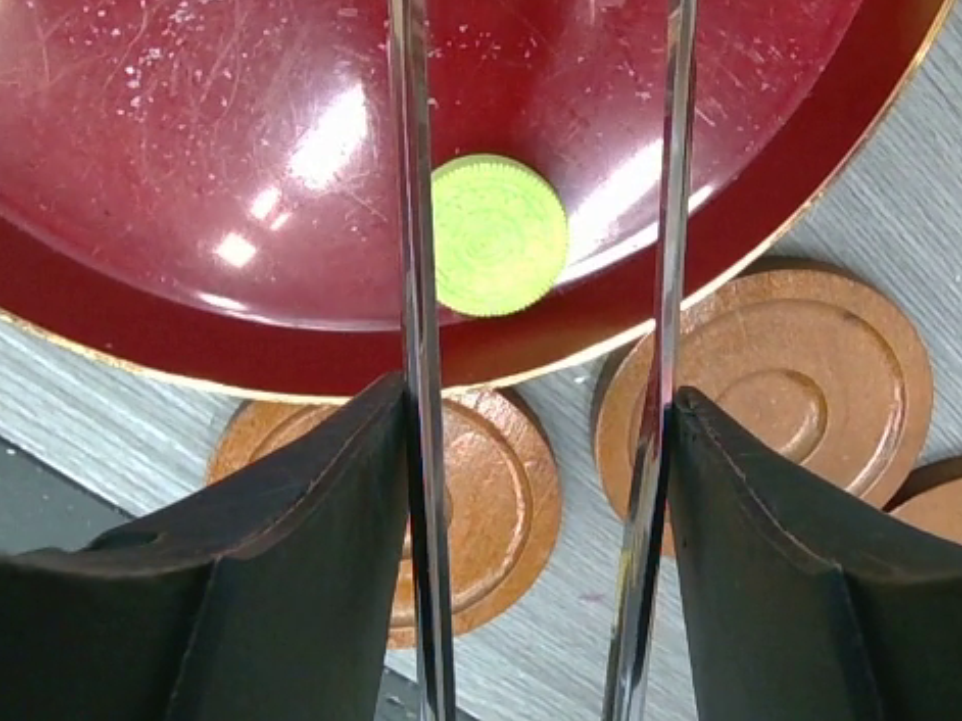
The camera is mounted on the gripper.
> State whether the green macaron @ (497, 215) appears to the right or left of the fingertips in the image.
left
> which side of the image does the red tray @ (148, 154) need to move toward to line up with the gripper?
right
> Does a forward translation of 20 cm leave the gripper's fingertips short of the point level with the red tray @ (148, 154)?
no
